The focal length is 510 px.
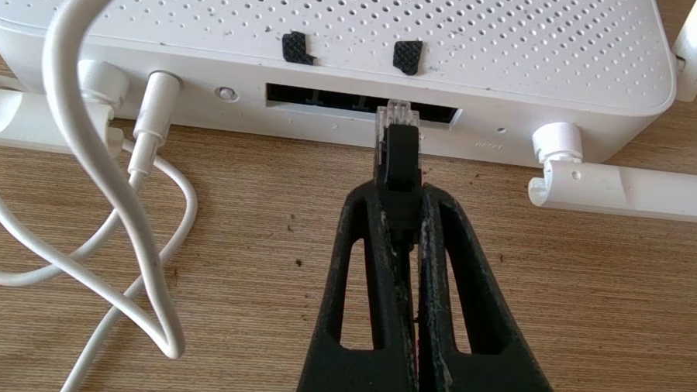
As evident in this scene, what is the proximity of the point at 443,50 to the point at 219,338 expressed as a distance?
0.099 m

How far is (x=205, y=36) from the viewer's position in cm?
13.4

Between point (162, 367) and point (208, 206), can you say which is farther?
point (208, 206)

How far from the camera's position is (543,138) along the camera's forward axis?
0.149m

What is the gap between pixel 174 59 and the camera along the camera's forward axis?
0.439ft

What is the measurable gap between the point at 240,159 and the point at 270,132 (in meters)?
0.013

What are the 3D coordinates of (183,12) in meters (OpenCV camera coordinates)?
(-0.044, -0.048, 0.136)

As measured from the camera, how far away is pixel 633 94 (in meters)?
0.146

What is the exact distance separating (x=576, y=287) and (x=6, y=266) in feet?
0.533

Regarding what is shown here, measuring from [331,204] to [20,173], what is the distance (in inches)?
3.55

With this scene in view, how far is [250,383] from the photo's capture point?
129 mm

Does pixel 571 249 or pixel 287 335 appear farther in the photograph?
pixel 571 249

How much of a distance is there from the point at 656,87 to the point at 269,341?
0.436ft

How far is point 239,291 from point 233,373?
0.072ft

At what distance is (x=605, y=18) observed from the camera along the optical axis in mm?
155

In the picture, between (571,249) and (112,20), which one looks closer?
(112,20)

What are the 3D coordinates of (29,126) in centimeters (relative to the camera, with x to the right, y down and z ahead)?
(-8.0, -1.7, 12.8)

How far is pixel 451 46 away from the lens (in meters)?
0.143

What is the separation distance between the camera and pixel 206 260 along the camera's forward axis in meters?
0.143

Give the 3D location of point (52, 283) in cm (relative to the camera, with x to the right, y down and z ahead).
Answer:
(-7.9, 2.3, 13.4)

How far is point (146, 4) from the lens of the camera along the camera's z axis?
0.136m
